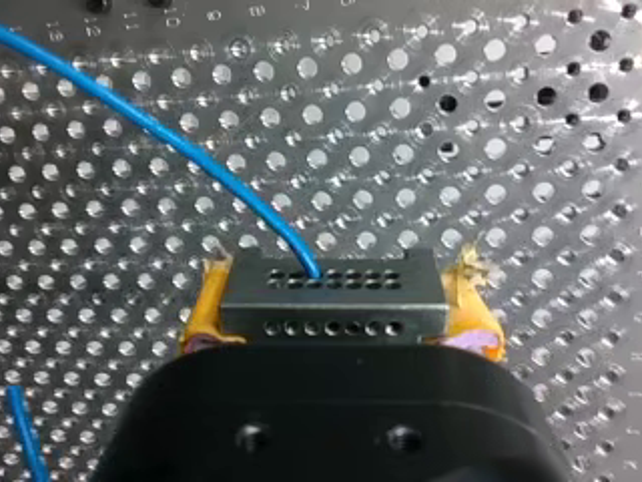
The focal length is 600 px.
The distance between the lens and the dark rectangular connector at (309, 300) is 11.3 cm.
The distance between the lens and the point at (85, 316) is 34.2 cm.
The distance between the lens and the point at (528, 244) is 27.5 cm.
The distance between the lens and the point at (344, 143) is 27.8 cm.
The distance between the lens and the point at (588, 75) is 24.7 cm.
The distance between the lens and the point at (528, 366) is 29.4 cm.
